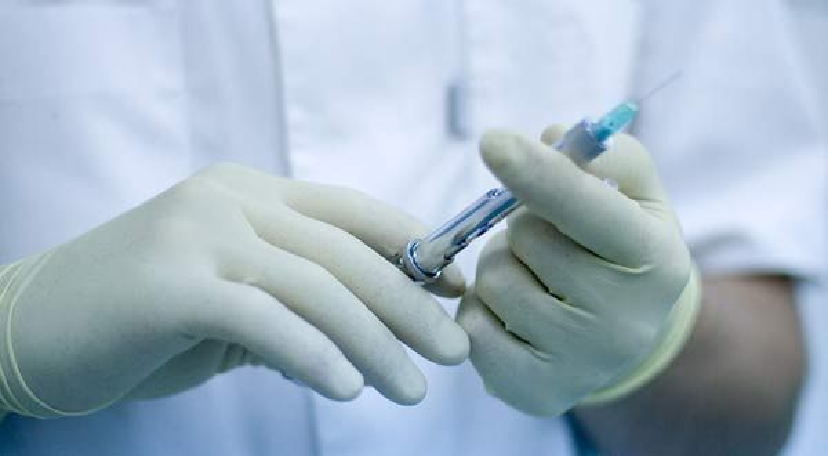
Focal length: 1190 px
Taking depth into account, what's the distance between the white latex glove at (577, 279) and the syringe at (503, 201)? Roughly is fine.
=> Somewhere around 46 mm.
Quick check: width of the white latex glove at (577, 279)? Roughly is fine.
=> Best guess: 108 mm.
